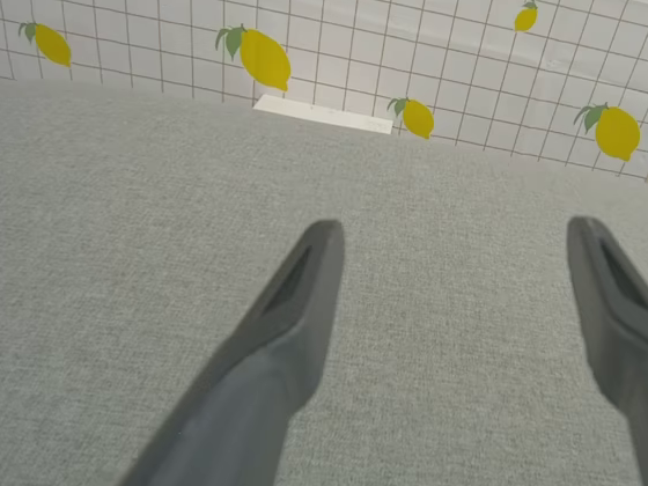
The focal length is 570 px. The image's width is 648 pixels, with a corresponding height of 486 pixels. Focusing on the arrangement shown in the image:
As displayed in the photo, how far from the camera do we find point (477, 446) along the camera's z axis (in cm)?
20.7

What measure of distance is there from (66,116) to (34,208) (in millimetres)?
110

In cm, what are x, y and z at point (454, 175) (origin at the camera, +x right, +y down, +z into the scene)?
(8.6, -4.5, 36.8)

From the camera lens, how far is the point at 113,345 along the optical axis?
23.4cm

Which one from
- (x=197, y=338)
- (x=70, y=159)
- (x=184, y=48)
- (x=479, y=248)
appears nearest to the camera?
(x=197, y=338)

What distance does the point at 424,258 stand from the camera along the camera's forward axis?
0.950 feet

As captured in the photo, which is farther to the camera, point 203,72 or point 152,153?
point 203,72

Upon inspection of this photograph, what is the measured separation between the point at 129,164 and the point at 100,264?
0.292ft

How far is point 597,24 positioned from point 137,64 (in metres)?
0.704

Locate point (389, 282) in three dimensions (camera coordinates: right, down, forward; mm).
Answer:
(31, 19, 273)

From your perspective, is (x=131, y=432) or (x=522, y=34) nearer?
(x=131, y=432)

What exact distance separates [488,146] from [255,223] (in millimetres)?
663

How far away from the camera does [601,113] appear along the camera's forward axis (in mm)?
821

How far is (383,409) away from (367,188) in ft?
0.509

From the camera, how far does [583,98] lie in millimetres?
813

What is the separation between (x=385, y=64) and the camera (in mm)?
848

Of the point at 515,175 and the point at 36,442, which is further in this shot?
the point at 515,175

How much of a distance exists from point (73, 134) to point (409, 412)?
0.877 ft

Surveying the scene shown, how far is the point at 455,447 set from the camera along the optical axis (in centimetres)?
20.7

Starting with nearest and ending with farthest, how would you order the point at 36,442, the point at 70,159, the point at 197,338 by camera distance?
the point at 36,442 → the point at 197,338 → the point at 70,159

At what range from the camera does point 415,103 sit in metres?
0.877

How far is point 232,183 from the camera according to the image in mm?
331

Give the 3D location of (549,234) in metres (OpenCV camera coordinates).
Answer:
(0.132, -0.005, 0.318)
